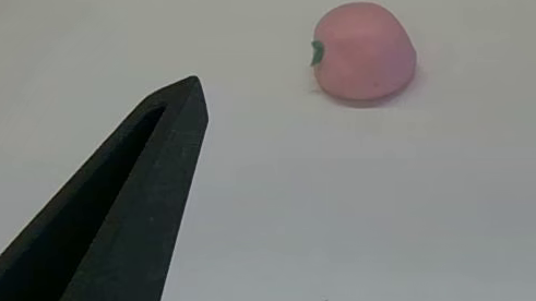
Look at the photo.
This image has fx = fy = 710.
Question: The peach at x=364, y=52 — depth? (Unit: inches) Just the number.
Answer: 16.8

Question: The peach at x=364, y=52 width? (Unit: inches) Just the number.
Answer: 2.5

